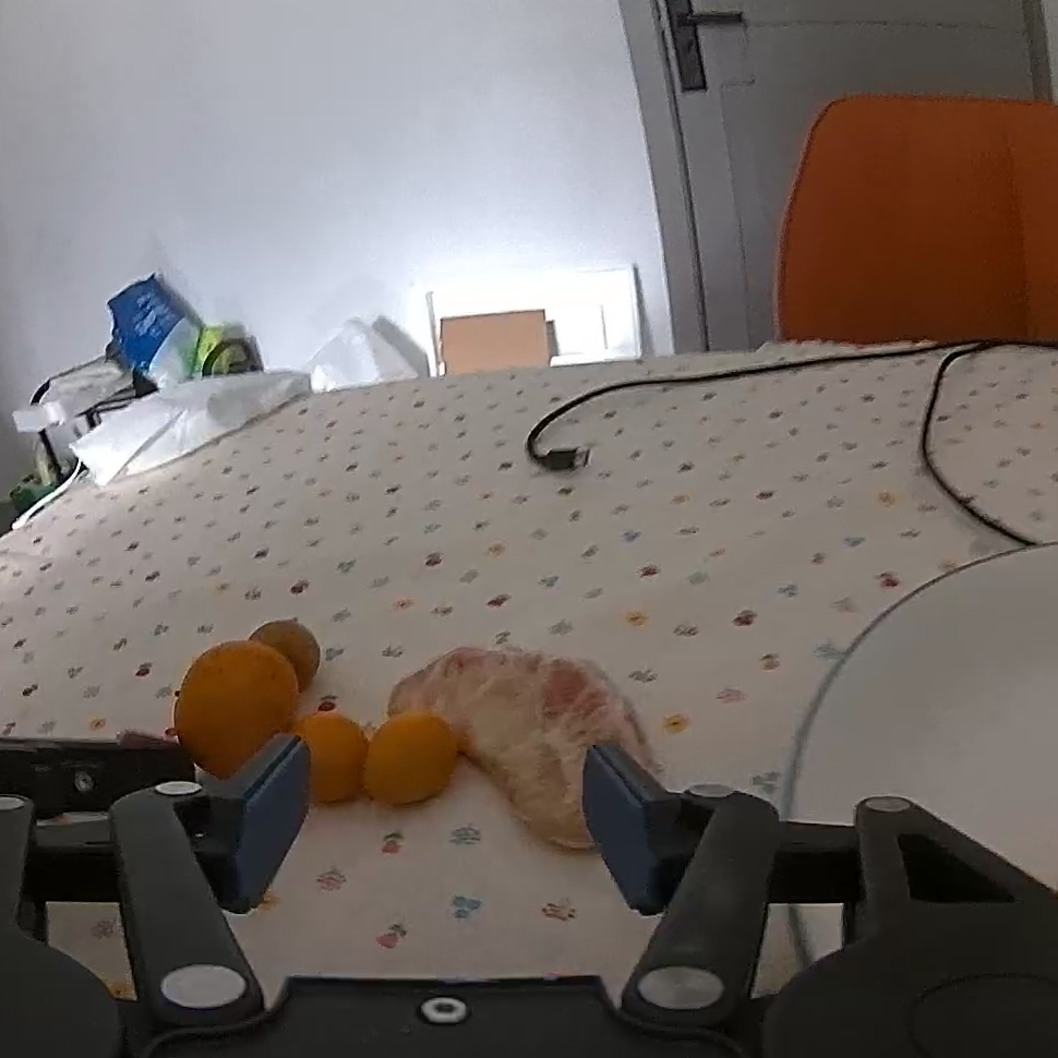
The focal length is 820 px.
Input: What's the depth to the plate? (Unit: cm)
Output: I'd estimate 17.2 centimeters.
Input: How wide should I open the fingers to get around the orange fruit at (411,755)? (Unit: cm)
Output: It's about 2.4 centimeters across.
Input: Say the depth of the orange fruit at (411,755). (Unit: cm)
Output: That's 21.3 centimeters.
